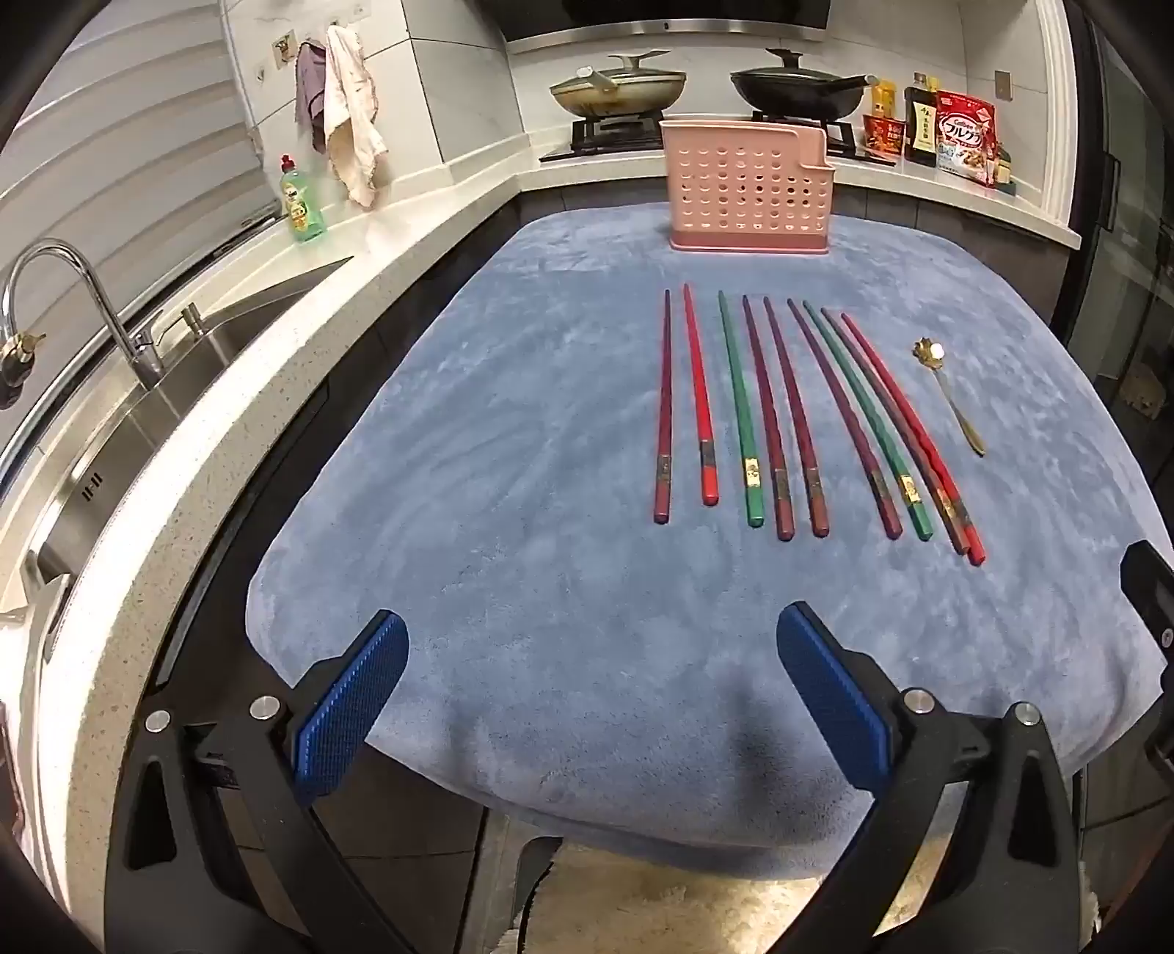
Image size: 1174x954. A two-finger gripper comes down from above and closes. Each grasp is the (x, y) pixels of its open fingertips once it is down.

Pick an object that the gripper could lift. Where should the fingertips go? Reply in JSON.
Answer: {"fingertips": [[902, 343], [952, 368]]}

